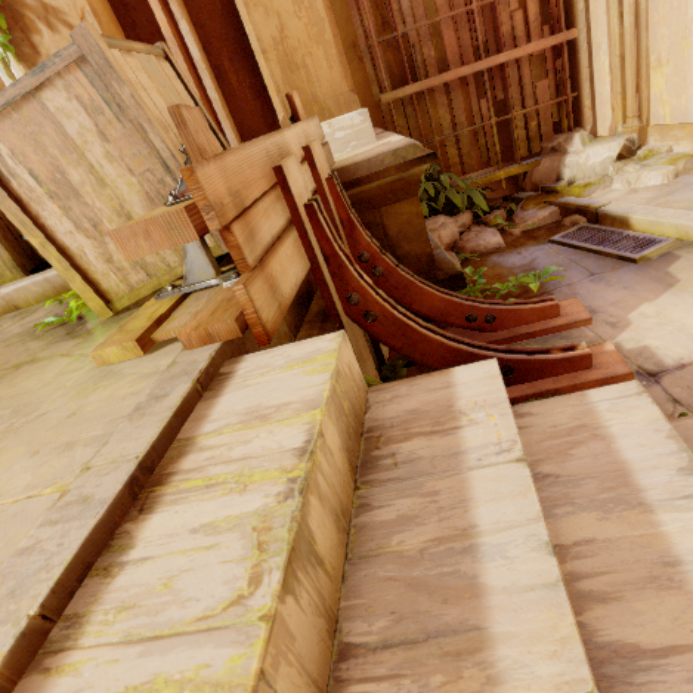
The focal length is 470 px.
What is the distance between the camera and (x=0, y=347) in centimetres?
284

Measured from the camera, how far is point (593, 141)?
17.5 feet

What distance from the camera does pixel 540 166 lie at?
5.63 m

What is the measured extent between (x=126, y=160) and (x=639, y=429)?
2356mm

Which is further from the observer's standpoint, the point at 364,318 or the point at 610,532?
the point at 364,318

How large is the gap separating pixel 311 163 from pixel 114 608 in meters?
2.53

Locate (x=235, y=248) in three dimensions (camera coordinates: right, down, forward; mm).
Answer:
(-371, -332, 1695)

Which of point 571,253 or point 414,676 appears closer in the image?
point 414,676

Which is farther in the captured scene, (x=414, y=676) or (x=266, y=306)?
(x=266, y=306)

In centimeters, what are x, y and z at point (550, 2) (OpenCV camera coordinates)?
(220, -367, 504)

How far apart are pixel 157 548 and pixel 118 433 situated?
490mm

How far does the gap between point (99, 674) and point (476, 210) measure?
17.8 ft

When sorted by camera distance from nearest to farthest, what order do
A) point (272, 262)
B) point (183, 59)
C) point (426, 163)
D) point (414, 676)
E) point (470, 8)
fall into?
point (414, 676), point (272, 262), point (426, 163), point (183, 59), point (470, 8)

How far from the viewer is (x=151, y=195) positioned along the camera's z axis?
234 cm

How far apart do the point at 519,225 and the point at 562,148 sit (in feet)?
3.97

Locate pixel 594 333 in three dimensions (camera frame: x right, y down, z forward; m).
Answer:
(1.67, -0.09, 3.02)

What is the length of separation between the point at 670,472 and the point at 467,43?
549cm

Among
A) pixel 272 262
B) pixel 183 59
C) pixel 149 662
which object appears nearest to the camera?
pixel 149 662

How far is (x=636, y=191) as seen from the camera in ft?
15.2

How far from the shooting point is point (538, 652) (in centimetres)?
78

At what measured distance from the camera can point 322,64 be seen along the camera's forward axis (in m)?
3.87

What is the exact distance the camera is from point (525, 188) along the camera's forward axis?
5.89 meters

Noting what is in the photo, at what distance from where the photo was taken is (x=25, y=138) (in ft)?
7.40
